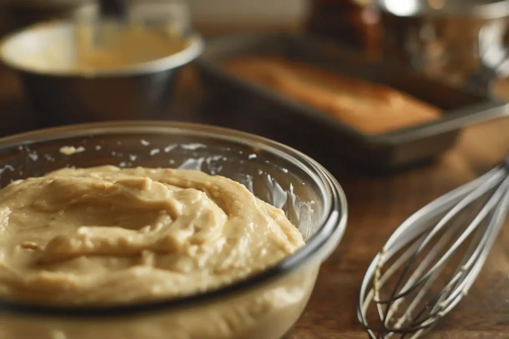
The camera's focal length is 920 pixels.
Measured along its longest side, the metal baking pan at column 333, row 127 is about 9.4 in.
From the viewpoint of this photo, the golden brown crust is 29.8 in away.
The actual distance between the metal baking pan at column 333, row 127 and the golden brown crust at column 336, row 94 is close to 4.3 in.
